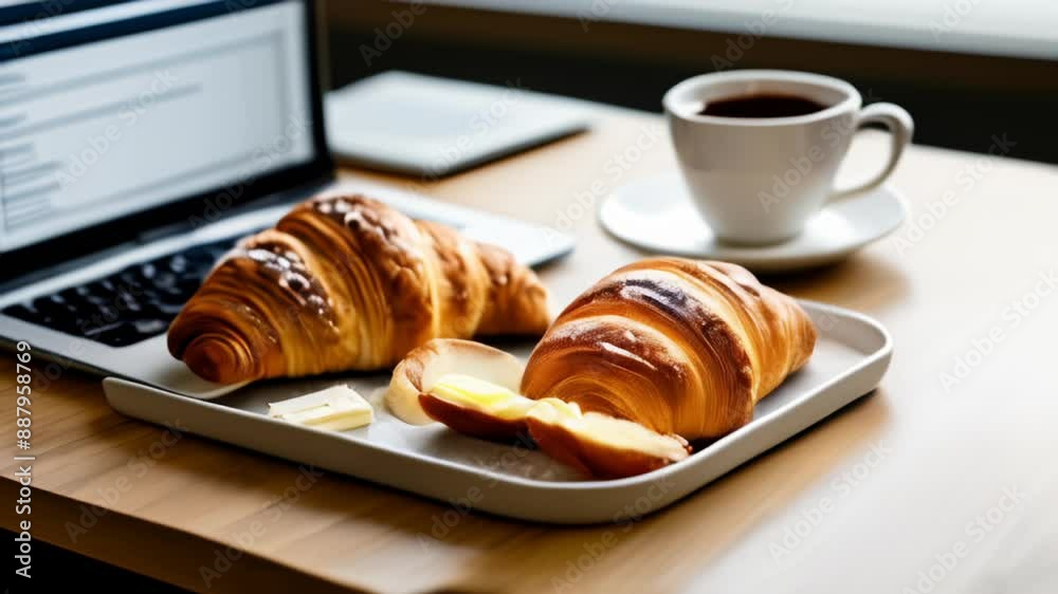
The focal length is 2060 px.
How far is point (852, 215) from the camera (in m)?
1.046
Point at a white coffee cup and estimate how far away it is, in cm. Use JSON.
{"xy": [771, 150], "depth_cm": 97.9}
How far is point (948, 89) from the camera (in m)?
1.496
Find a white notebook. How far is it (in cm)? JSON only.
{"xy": [442, 122], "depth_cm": 125.8}
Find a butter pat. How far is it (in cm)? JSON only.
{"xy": [326, 409], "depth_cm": 80.3}
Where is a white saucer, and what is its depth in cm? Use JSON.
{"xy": [694, 238], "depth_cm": 103.1}
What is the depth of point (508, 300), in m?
0.888
